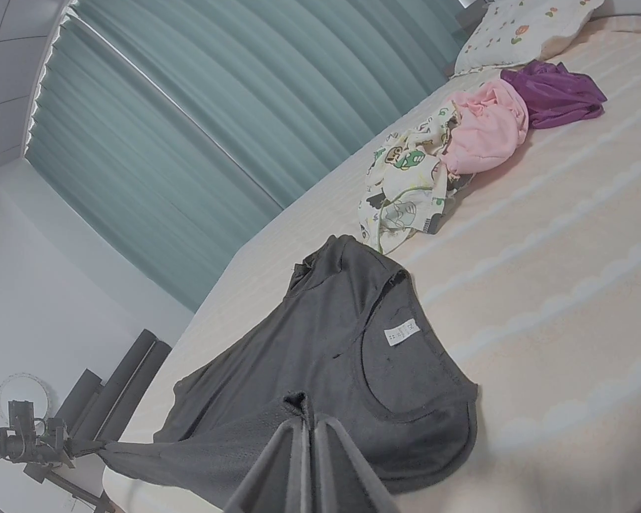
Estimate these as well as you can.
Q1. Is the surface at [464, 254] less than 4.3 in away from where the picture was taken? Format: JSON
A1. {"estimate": false}

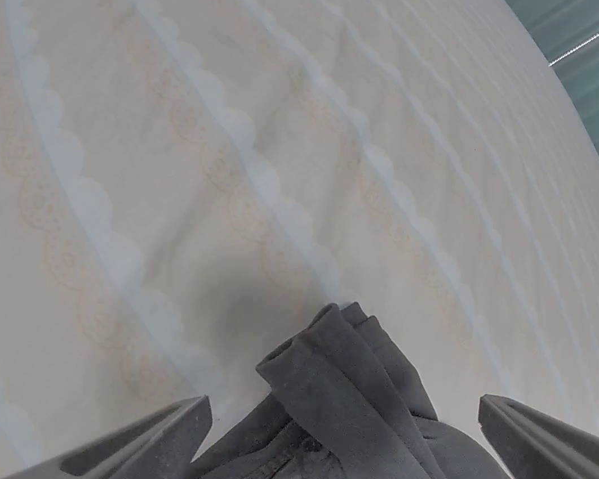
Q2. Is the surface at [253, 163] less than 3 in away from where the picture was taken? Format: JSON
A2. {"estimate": false}

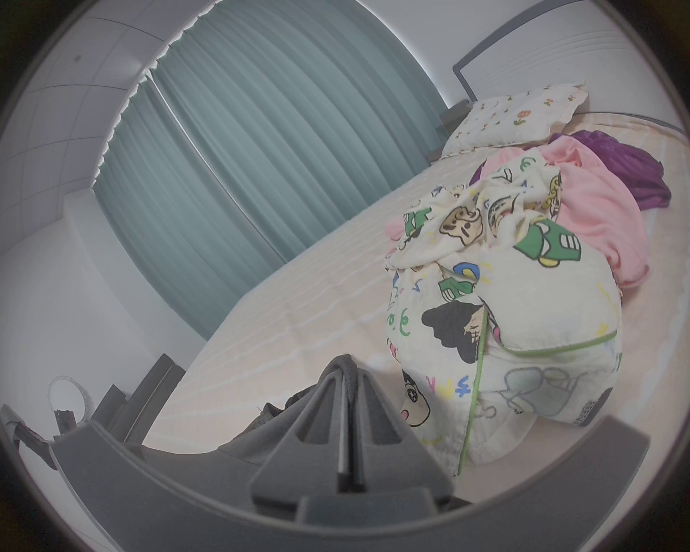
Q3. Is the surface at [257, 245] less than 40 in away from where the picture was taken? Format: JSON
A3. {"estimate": false}

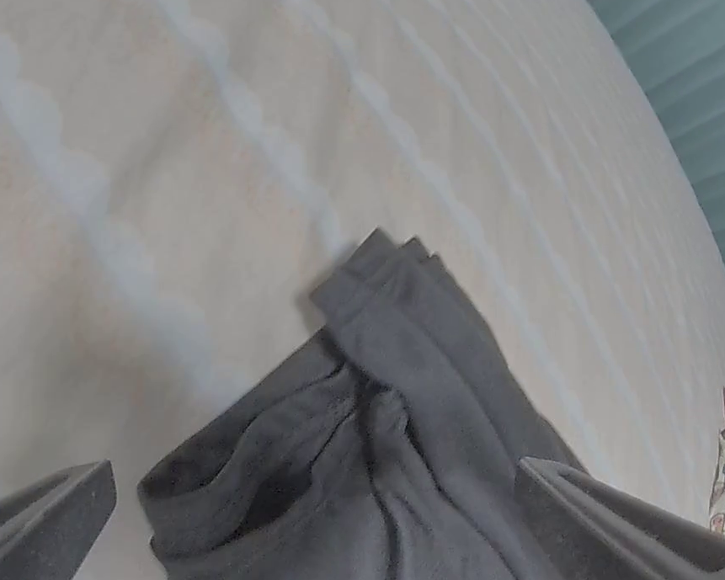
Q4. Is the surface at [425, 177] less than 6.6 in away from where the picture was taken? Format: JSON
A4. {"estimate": false}

